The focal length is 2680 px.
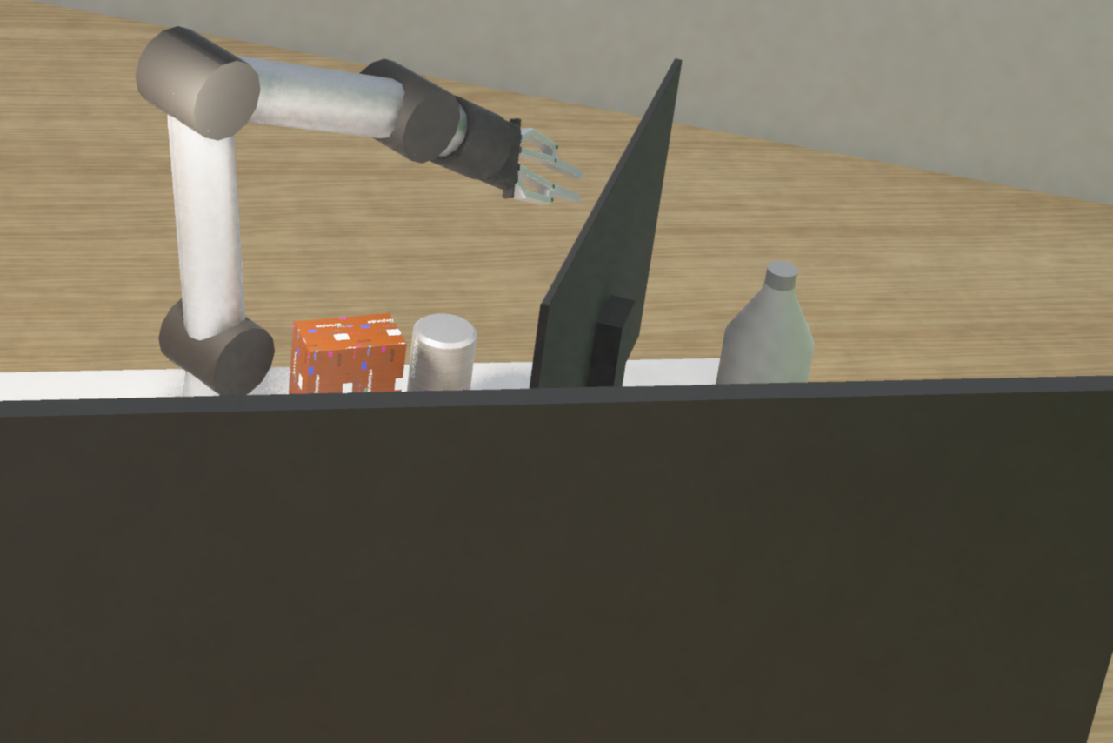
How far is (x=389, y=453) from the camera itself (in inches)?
73.19

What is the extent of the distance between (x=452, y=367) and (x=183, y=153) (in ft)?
1.32

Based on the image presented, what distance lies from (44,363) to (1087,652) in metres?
2.53

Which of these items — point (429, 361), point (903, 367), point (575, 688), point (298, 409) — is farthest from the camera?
point (903, 367)

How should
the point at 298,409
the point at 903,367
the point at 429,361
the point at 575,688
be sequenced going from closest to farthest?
the point at 298,409, the point at 575,688, the point at 429,361, the point at 903,367

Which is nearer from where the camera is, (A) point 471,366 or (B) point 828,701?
(B) point 828,701

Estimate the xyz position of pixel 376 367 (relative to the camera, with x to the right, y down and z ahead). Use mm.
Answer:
(-178, -4, 2641)

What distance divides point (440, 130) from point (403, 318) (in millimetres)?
1857

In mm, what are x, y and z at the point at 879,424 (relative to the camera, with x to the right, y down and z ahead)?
(234, 38, 1941)

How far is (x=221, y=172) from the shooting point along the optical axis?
250.8 centimetres

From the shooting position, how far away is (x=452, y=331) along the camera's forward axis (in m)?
2.75

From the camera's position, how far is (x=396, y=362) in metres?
2.65

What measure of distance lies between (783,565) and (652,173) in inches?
28.76

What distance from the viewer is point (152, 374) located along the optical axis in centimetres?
284.2

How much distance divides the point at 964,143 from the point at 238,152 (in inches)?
55.20

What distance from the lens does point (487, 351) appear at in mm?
4490

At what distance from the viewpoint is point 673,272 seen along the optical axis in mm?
4789

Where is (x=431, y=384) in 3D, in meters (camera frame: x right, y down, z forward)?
(-0.128, 0.013, 2.754)

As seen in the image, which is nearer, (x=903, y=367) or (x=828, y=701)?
(x=828, y=701)

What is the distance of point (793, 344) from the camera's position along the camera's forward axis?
100.92 inches

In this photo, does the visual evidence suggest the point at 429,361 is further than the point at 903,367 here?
No

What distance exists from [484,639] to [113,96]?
3.32 meters

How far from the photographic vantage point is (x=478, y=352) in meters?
4.48
